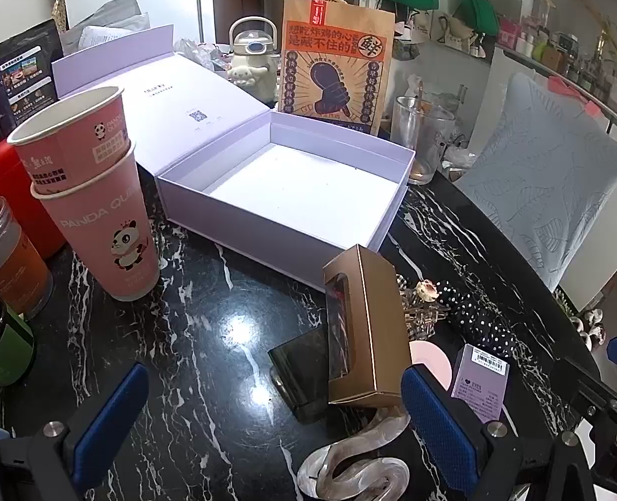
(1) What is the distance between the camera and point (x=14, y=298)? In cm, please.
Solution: The depth is 18.5 centimeters.
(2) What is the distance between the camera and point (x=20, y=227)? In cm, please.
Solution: The depth is 19.5 centimeters.
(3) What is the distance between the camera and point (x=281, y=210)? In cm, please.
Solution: The depth is 34.3 centimeters.
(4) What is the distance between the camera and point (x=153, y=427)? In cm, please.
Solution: The depth is 17.1 centimeters.
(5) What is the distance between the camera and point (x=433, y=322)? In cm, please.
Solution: The depth is 22.8 centimeters.
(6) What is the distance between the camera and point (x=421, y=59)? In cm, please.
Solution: The depth is 188.1 centimeters.
